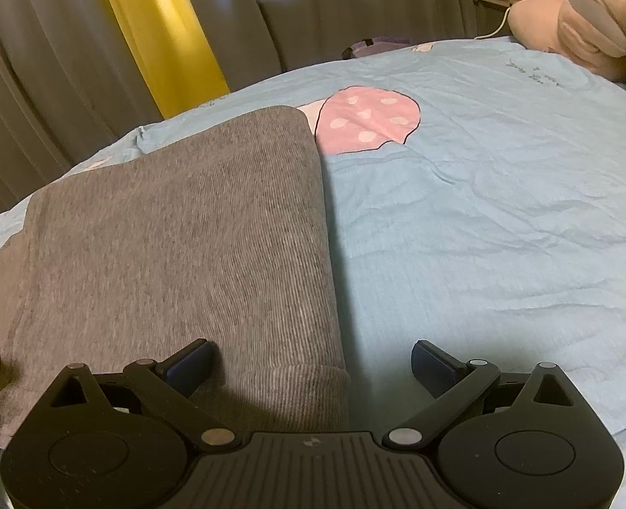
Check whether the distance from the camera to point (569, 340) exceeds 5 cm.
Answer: yes
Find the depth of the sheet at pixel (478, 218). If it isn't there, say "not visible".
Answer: 18.5 cm
